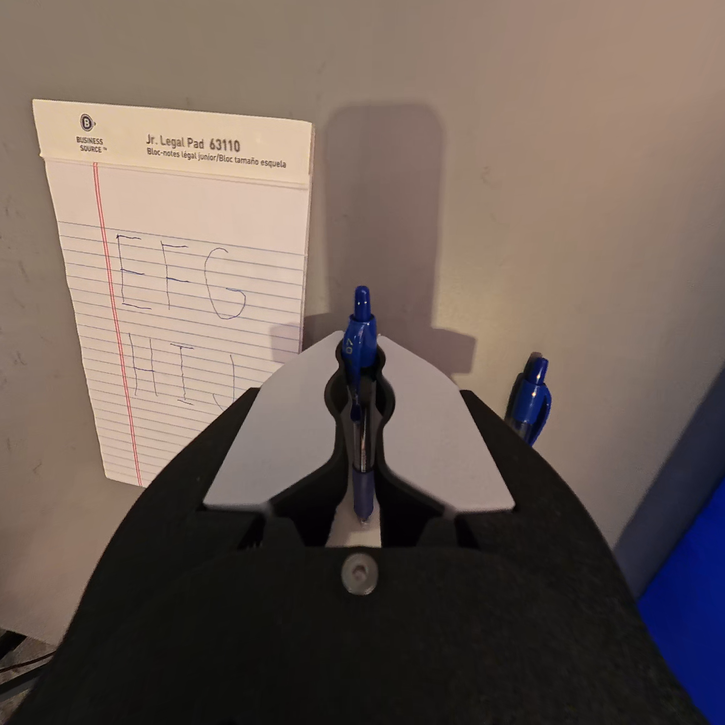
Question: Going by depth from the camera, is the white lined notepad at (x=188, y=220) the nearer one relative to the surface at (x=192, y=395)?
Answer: Yes

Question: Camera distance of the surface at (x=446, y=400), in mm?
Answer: Estimated at 90 mm.

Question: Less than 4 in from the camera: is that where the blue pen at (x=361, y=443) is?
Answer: No

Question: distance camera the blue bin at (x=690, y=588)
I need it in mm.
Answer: The camera is 138 mm from the blue bin at (x=690, y=588).

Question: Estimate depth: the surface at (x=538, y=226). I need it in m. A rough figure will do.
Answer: Maybe 0.12 m.

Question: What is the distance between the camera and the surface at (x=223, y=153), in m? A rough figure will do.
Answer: 0.13 m.

